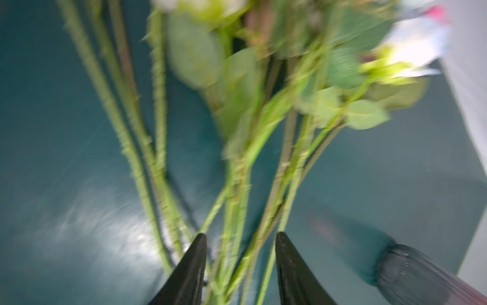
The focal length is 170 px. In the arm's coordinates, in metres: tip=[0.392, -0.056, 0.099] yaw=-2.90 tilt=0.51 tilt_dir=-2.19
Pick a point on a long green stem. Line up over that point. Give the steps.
Long green stem: pixel (104, 89)
Where the gripper would land: (208, 189)
Offset right in the image ≈ -0.077 m
Offset up in the image ≈ 0.087 m
Image right, in the arm's axes = (cos(yaw), sin(yaw)) = (cos(-2.90), sin(-2.90)) = (-0.971, -0.239)
Image up, in the arm's axes = (-sin(yaw), cos(yaw)) = (0.239, -0.971)
Move = offset right × image right + offset up × image up = -0.077 × (-0.971, -0.239) + 0.087 × (0.239, -0.971) = (0.096, -0.066) m
Goal = tip + move = (0.392, -0.056) + (0.096, -0.066) = (0.488, -0.122) m
Distance to move = √(0.096² + (-0.066)²) = 0.116 m
Already lined up (within 0.02 m)? 0.116 ≥ 0.02, so no
